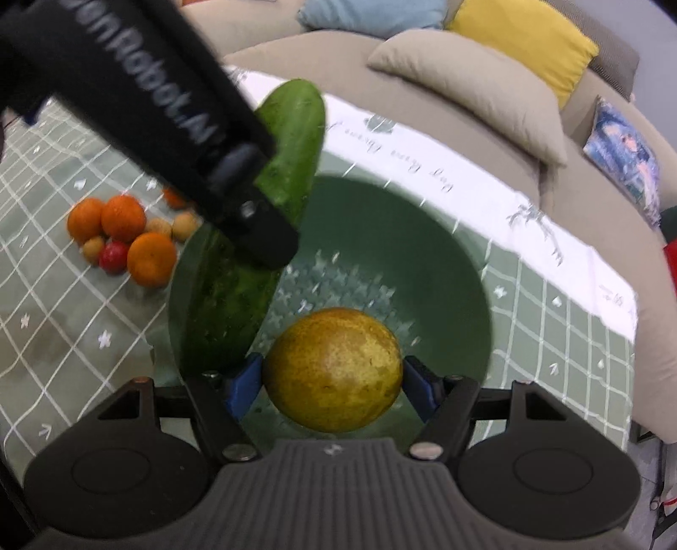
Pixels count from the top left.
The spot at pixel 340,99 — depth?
0.454 m
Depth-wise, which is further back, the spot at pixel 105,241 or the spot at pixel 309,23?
The spot at pixel 309,23
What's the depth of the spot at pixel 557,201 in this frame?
0.458 m
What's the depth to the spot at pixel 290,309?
0.247 m
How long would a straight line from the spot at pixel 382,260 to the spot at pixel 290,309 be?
0.085 m
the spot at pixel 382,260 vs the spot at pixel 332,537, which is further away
The spot at pixel 382,260
